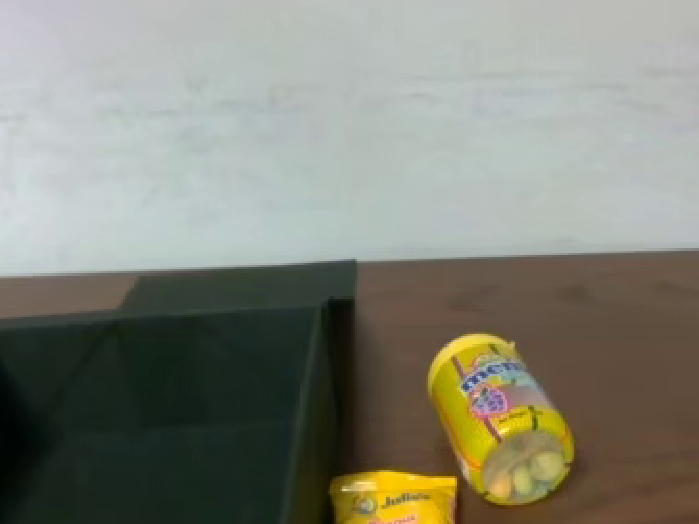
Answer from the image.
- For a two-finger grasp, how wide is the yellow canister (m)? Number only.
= 0.052
